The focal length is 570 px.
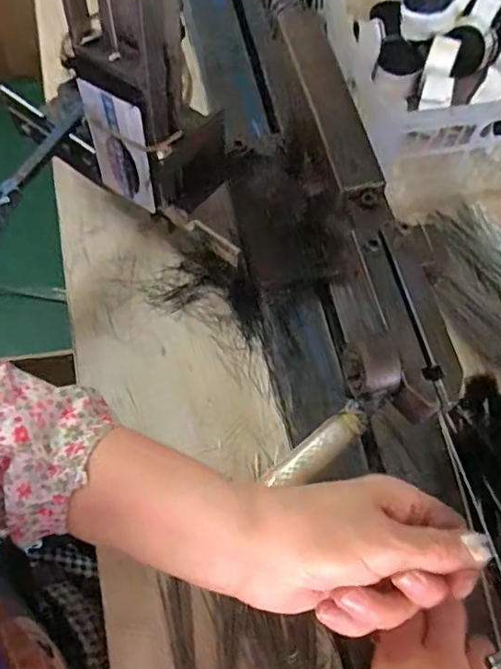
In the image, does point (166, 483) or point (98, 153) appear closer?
point (166, 483)

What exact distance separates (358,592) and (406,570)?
0.085ft

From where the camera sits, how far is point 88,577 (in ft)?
1.383

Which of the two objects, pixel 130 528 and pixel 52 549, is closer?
pixel 130 528

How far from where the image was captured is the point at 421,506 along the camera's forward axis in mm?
270

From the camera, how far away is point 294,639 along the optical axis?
14.25 inches

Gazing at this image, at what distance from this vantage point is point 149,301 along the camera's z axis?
50.2cm

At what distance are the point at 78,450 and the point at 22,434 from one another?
0.089 feet

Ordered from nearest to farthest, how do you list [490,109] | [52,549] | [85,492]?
[85,492] → [52,549] → [490,109]

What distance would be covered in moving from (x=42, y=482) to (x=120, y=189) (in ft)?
0.832

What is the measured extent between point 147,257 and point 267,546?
340 mm

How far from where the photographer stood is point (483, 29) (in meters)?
0.615

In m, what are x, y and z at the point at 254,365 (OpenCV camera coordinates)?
(0.001, 0.032, 0.475)

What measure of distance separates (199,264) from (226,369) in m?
0.106

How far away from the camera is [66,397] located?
0.285 m

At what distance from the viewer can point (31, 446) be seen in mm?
262

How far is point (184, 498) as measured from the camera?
0.254 m

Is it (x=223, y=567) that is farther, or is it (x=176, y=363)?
(x=176, y=363)

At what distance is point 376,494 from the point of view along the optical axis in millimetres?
259

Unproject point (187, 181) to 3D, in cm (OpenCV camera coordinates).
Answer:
(-4.9, -10.8, 44.9)

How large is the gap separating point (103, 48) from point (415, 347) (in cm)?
26.5

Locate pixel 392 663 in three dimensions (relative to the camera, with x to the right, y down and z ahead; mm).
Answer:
(73, 172, 273)

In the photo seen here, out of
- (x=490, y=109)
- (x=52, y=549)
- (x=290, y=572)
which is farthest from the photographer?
(x=490, y=109)
